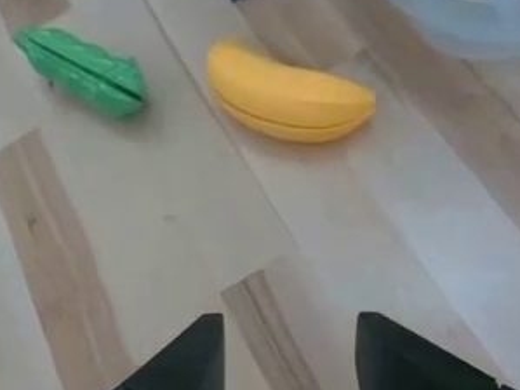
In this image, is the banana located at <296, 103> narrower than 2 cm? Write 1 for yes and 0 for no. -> 0
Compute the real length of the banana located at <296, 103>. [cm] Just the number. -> 8
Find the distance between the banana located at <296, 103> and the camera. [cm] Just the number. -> 27
